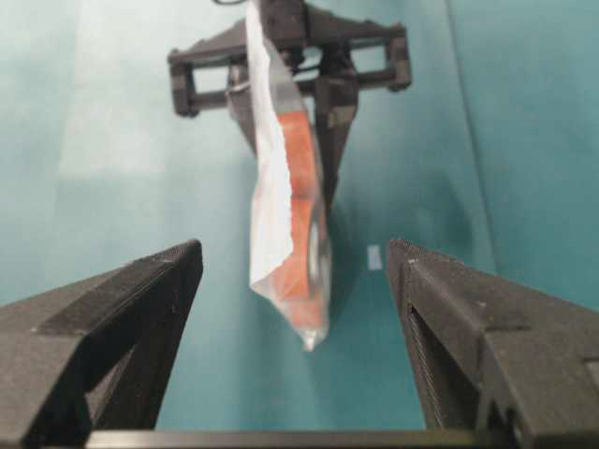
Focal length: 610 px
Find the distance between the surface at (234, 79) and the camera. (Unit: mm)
The surface at (234, 79) sits about 371 mm away.
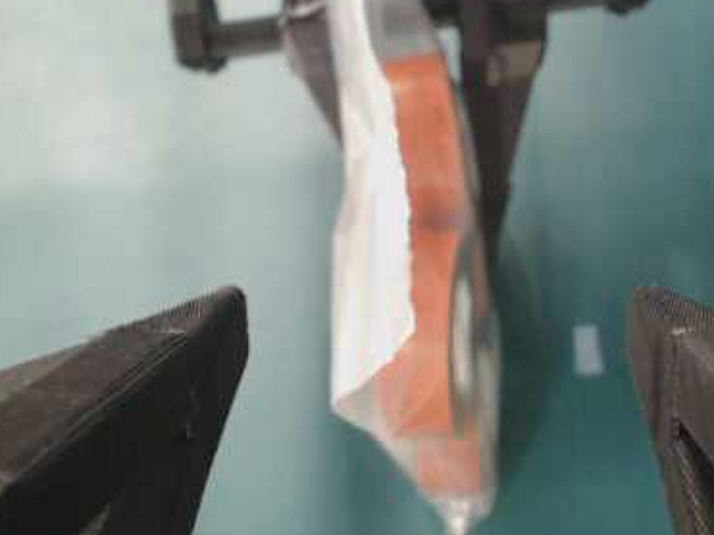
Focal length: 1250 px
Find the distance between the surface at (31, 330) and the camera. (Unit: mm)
The surface at (31, 330) sits about 475 mm away.
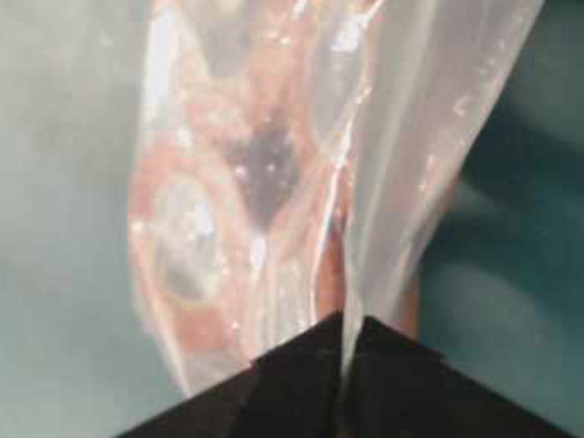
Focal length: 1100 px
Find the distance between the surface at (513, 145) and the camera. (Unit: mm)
The surface at (513, 145) sits about 231 mm away.
